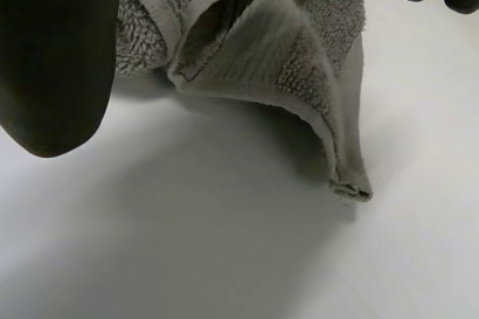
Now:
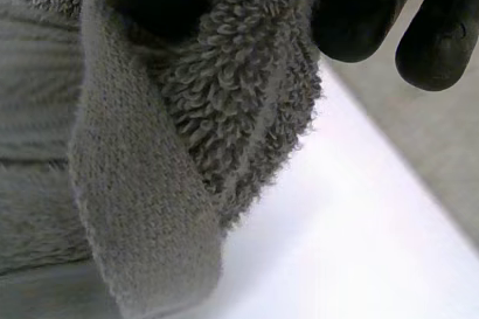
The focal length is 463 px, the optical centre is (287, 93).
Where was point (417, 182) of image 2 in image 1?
out of view
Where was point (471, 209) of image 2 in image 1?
out of view
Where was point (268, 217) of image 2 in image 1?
out of view
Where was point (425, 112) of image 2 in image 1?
out of view
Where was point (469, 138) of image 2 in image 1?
out of view
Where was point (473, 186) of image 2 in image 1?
out of view
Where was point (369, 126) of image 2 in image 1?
out of view
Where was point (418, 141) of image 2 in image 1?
out of view
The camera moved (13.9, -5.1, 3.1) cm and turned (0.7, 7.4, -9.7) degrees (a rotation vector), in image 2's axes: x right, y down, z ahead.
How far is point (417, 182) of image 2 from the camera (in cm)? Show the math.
Same point in image 1: out of view, so can't triangulate
Depth by eye ≈ 57.8 cm
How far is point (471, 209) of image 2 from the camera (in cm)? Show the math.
Same point in image 1: out of view, so can't triangulate
Depth by eye ≈ 56.1 cm
